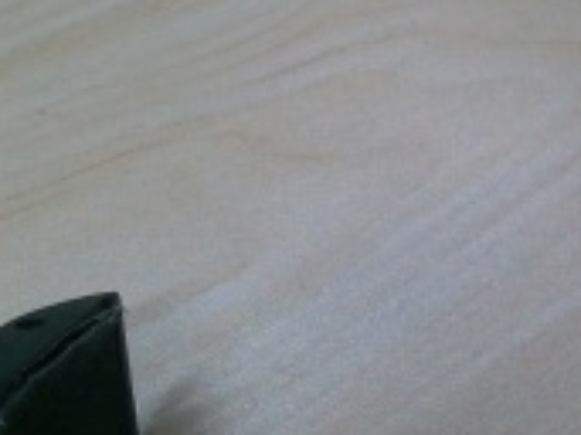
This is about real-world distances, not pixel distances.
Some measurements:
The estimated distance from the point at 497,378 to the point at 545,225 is 27 millimetres.
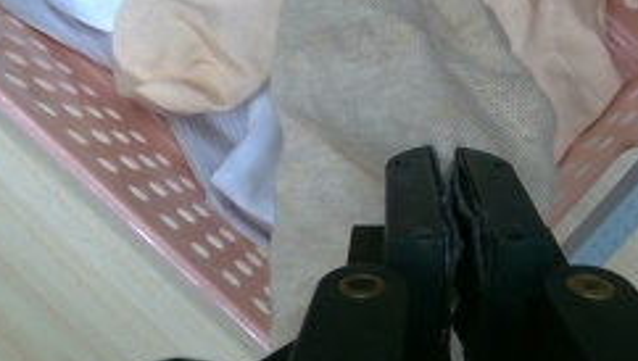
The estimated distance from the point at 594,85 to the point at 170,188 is 193 millimetres.
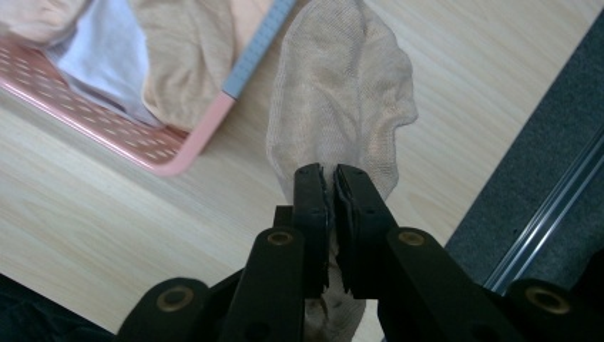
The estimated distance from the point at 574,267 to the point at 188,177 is 1327 millimetres.
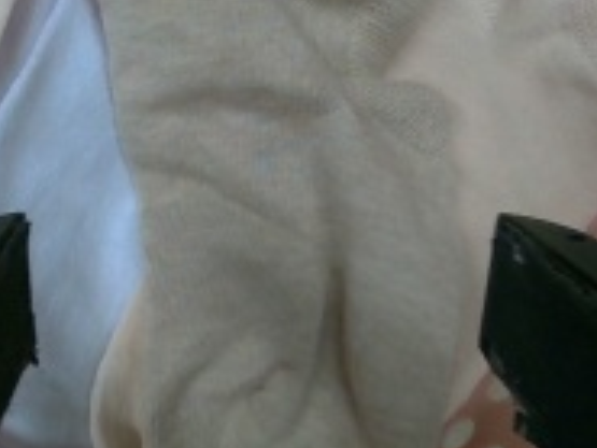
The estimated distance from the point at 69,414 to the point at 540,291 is 103 millimetres.
